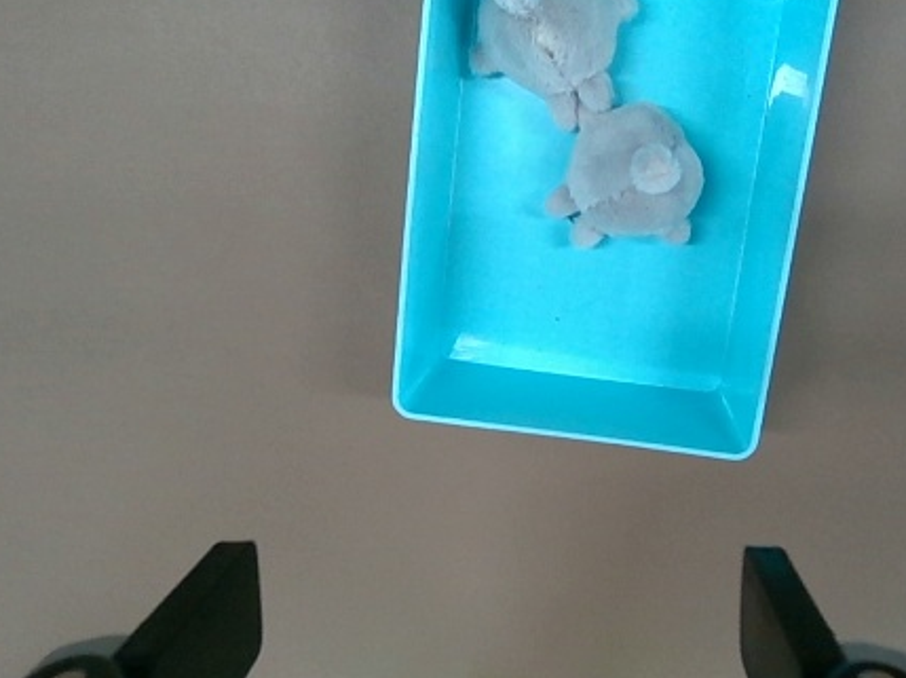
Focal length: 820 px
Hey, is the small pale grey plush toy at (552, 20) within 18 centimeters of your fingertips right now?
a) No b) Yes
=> a
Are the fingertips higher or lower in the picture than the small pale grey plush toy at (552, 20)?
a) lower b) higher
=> a
